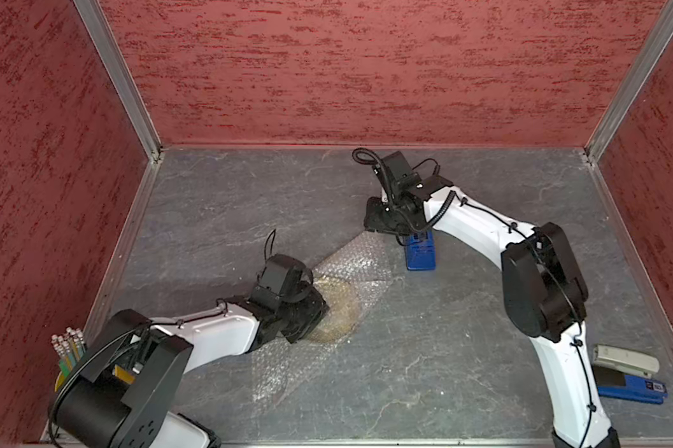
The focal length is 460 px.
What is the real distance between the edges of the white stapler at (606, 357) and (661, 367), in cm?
9.0
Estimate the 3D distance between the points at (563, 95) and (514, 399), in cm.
72.2
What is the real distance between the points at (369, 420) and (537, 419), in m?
0.30
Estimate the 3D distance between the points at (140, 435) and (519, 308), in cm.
45.6
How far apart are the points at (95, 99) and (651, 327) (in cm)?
126.0
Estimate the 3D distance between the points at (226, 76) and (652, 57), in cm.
97.3
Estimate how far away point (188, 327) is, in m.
0.53
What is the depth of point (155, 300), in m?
0.96
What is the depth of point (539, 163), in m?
1.21
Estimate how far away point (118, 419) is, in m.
0.44
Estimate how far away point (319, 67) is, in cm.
106.7
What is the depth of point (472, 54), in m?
1.04
